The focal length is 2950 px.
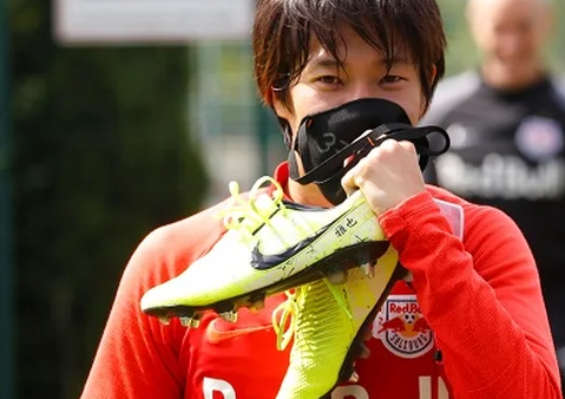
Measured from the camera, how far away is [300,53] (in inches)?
159

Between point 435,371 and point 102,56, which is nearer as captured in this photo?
point 435,371

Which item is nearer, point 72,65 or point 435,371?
point 435,371

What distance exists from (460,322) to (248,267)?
0.28m

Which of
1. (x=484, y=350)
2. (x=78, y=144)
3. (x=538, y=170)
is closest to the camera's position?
(x=484, y=350)

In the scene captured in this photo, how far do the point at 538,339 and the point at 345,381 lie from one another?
266 millimetres

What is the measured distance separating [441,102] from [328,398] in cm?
621

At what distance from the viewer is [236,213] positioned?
4.03 m

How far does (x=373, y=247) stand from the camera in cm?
372

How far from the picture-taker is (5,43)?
11.9 meters

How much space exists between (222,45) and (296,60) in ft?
28.9

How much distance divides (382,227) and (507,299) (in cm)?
39

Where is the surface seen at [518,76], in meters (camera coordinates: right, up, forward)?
(0.79, 0.41, 9.90)

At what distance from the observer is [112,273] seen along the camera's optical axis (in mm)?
12520

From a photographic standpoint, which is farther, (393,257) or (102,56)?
(102,56)

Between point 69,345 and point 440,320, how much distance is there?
8.99 meters

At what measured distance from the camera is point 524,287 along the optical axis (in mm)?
4080

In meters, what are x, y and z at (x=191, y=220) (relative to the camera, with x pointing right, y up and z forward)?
(-0.13, -0.03, 4.36)

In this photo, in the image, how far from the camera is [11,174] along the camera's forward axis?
1249 cm

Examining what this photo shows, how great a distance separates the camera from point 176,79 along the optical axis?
1274 centimetres

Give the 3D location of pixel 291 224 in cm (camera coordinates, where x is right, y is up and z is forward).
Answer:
(1, -3, 379)

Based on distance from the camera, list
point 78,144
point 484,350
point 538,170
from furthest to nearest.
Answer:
point 78,144, point 538,170, point 484,350

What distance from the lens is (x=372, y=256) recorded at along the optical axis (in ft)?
12.3
